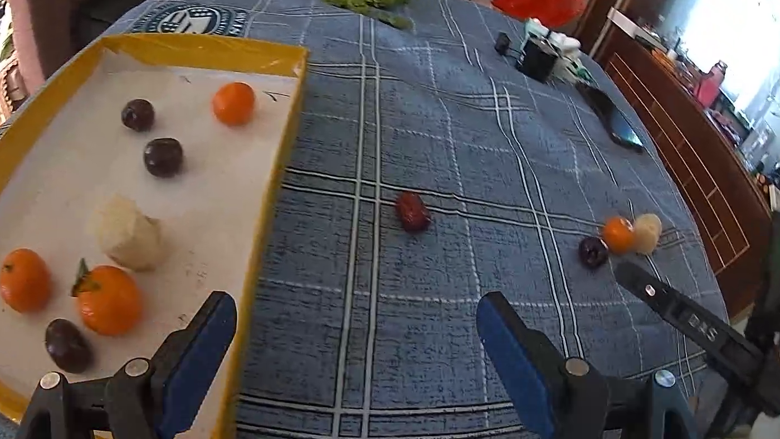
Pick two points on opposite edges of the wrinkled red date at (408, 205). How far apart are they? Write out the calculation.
Actual size ~ 2.9 cm
Endpoints: (402, 192), (421, 230)
Size in the image = sqrt((421 - 402)**2 + (230 - 192)**2) = 42 px
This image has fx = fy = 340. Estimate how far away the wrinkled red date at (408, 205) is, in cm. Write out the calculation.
Depth = focal length * actual size / size in the image = 340 * 2.9 / 42 = 23.5 cm
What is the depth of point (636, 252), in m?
0.264
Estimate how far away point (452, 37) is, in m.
0.478
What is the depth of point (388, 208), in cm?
24.0
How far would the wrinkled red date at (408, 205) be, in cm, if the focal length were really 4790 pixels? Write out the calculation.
Depth = focal length * actual size / size in the image = 4790 * 2.9 / 42 = 330.7 cm
